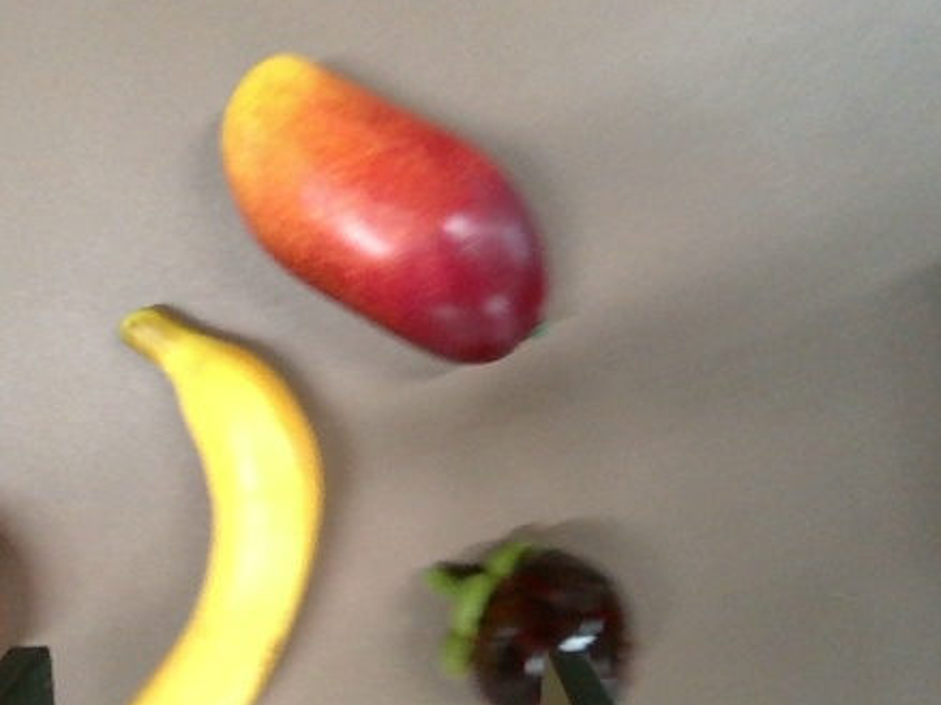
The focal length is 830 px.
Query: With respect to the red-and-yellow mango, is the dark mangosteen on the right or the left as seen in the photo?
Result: Right.
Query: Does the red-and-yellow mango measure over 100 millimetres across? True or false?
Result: False.
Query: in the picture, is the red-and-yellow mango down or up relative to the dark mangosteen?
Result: Up.
